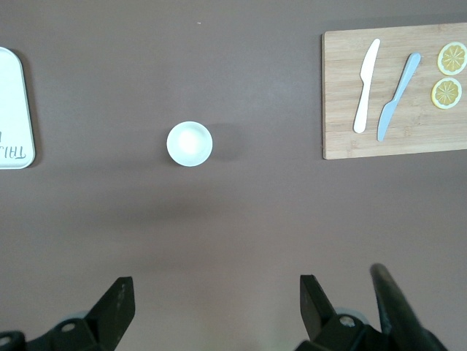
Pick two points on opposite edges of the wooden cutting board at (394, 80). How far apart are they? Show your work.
Real span: about 23.8 cm
Edges: (391, 28), (399, 153)
Apparent span = sqrt((399 - 391)^2 + (153 - 28)^2) = 125 px
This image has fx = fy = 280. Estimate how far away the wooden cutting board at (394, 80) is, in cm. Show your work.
Depth = focal length * real span / apparent span = 280 * 23.8 / 125 = 53.3 cm
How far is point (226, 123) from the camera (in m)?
0.553
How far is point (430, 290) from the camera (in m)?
0.645
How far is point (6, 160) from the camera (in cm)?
54.4
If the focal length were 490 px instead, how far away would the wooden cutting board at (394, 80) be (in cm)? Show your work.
Depth = focal length * real span / apparent span = 490 * 23.8 / 125 = 93.3 cm
